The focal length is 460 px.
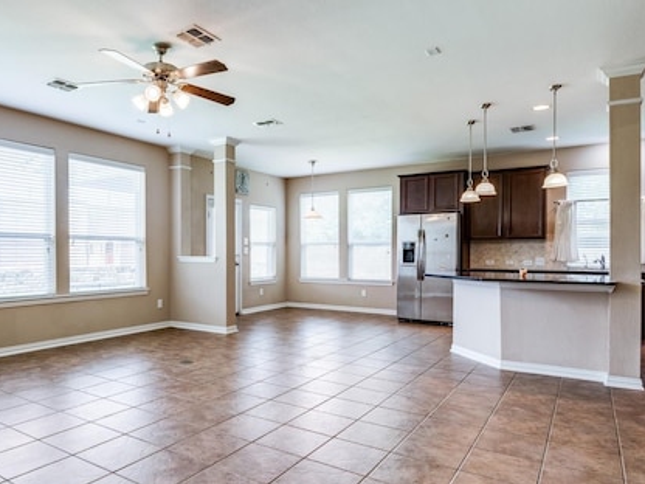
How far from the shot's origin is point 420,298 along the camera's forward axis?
7.66 m

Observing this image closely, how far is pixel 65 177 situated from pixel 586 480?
572 centimetres

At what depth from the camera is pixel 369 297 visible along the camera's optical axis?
877 centimetres

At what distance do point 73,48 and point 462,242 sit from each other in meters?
6.08

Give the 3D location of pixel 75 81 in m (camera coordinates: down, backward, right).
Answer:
(-1.51, -4.10, -2.33)

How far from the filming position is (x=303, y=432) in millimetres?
2986

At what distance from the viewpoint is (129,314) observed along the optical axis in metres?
6.19

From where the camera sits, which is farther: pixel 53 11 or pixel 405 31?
pixel 405 31

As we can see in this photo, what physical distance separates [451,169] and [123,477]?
7.01m

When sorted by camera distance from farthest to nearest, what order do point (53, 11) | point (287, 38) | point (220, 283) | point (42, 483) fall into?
1. point (220, 283)
2. point (287, 38)
3. point (53, 11)
4. point (42, 483)

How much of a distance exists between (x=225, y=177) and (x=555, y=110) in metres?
4.05

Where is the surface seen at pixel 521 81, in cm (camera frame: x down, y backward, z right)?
(-147, -458, 180)

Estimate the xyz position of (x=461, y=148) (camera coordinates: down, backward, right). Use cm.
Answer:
(-142, -743, 207)

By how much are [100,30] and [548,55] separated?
346 centimetres

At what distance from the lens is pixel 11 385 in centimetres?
366

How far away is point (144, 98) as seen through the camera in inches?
134

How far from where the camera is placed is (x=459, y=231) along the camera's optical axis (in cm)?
751

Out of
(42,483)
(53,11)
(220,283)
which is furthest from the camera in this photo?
(220,283)

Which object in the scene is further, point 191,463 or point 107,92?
point 107,92

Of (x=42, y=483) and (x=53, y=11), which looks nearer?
(x=42, y=483)

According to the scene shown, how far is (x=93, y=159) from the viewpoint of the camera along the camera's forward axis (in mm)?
5739

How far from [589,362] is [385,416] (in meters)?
2.28

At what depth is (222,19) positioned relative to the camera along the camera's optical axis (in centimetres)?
309
